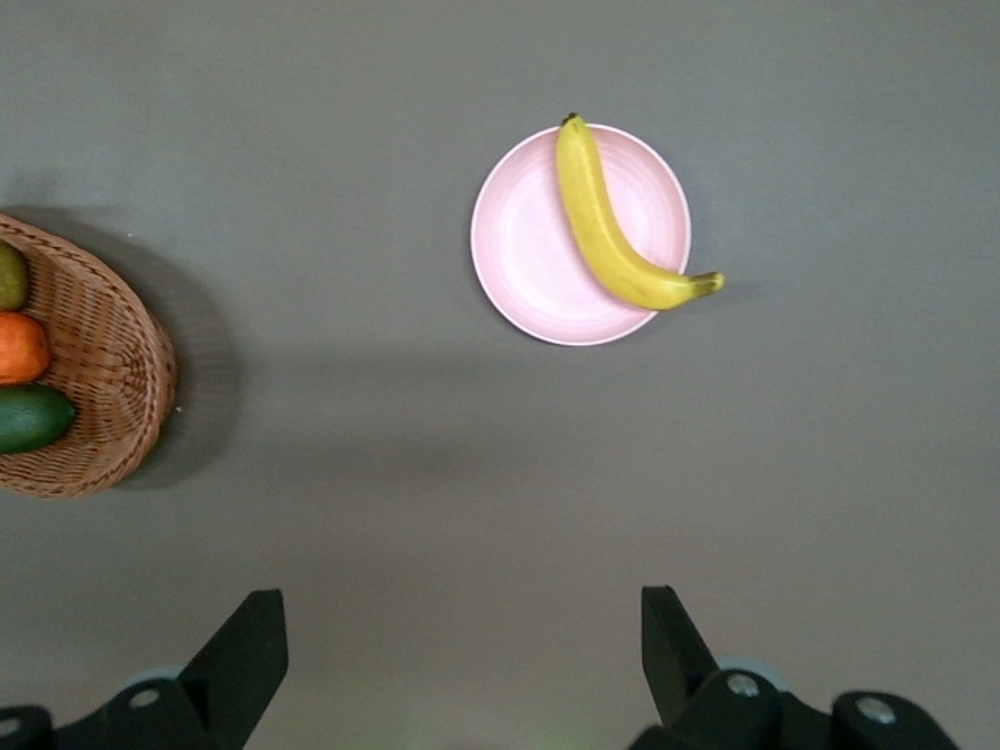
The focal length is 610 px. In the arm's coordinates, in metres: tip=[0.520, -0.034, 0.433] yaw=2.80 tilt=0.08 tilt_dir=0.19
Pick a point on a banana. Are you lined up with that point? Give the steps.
Banana: pixel (622, 272)
Where the gripper would land: (519, 369)
Offset right in the image ~ 0.092 m
Offset up in the image ~ 0.091 m
Image right, in the arm's axes = (cos(yaw), sin(yaw)) = (cos(2.80), sin(2.80)) = (-0.942, 0.335)
Image up, in the arm's axes = (-sin(yaw), cos(yaw)) = (-0.335, -0.942)
Move = offset right * image right + offset up * image up = 0.092 * (-0.942, 0.335) + 0.091 * (-0.335, -0.942) = (-0.117, -0.055) m
New position = tip + move = (0.520, -0.034) + (-0.117, -0.055) = (0.403, -0.089) m
Length of the move = sqrt((-0.117)**2 + (-0.055)**2) = 0.129 m
Lined up (within 0.02 m)? 0.129 >= 0.02, so no
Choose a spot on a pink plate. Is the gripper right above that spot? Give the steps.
Pink plate: pixel (533, 272)
Where the gripper would land: (519, 369)
Offset right in the image ~ 0.015 m
Offset up in the image ~ 0.093 m
Image right, in the arm's axes = (cos(yaw), sin(yaw)) = (cos(2.80), sin(2.80)) = (-0.942, 0.335)
Image up, in the arm's axes = (-sin(yaw), cos(yaw)) = (-0.335, -0.942)
Move = offset right * image right + offset up * image up = 0.015 * (-0.942, 0.335) + 0.093 * (-0.335, -0.942) = (-0.045, -0.083) m
New position = tip + move = (0.520, -0.034) + (-0.045, -0.083) = (0.475, -0.117) m
Length of the move = sqrt((-0.045)**2 + (-0.083)**2) = 0.094 m
Lined up (within 0.02 m)? 0.094 >= 0.02, so no
